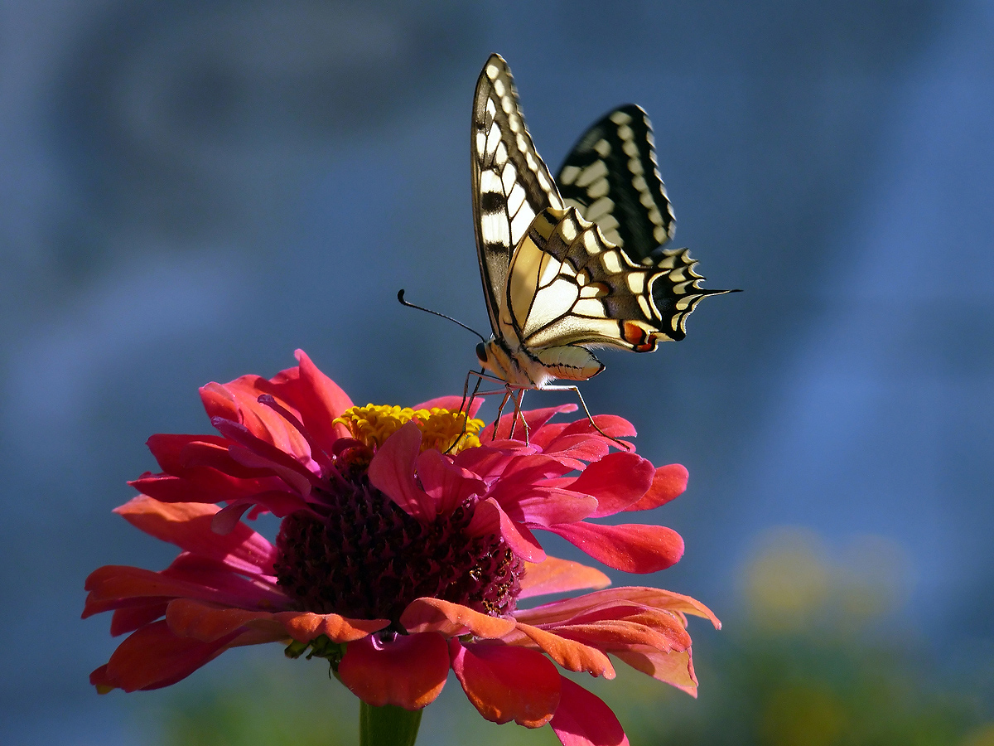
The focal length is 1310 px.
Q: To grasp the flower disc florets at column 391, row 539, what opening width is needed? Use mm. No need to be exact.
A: 28
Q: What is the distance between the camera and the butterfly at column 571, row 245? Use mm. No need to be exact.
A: 174
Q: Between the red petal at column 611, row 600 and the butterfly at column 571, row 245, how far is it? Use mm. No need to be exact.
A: 47
